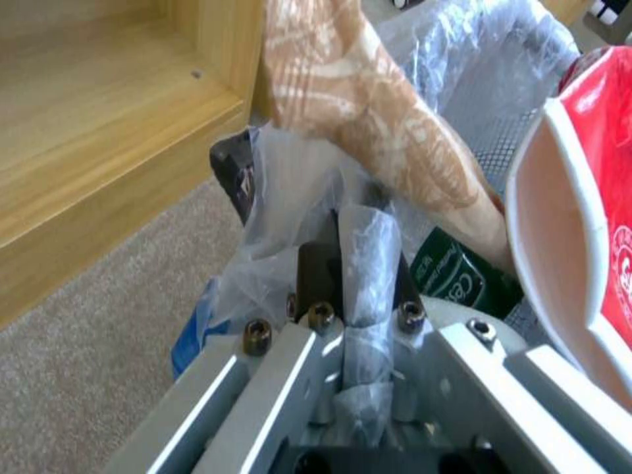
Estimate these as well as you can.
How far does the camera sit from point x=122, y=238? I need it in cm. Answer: 40.6
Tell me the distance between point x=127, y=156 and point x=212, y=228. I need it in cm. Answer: 13.6
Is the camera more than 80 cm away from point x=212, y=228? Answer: No
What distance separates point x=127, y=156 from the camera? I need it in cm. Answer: 36.3
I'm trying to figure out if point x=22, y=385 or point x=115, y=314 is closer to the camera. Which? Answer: point x=22, y=385
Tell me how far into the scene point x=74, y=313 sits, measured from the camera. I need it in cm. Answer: 35.6
